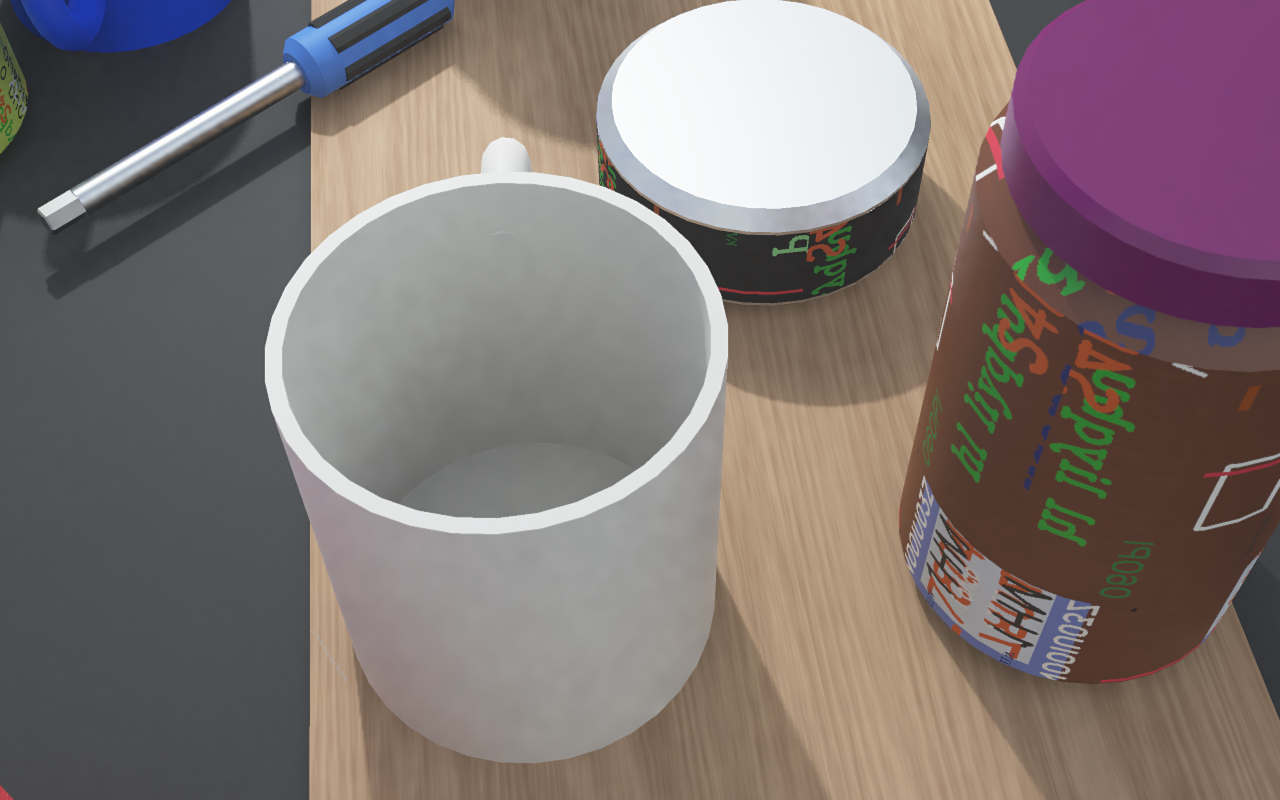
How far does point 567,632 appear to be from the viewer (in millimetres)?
279

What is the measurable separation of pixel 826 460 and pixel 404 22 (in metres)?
0.182

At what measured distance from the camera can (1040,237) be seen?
24.5 cm

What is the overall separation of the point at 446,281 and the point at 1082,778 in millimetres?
166

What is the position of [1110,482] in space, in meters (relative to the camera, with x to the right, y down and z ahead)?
(0.081, 0.014, 0.267)

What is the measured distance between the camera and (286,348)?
10.82 inches

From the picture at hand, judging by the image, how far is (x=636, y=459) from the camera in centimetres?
35.6

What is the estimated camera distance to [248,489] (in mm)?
366

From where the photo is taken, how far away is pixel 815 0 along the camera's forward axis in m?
0.466

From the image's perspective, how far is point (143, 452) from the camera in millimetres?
373

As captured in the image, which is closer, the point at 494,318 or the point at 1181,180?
the point at 1181,180

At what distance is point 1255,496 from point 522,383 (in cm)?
15.6

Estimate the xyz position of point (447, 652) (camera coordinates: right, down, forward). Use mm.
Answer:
(-36, 47, 284)

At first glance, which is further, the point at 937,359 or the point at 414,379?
the point at 414,379

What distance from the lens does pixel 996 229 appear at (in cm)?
25.5

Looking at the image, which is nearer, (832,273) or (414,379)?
(414,379)

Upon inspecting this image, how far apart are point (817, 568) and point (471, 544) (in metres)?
0.119
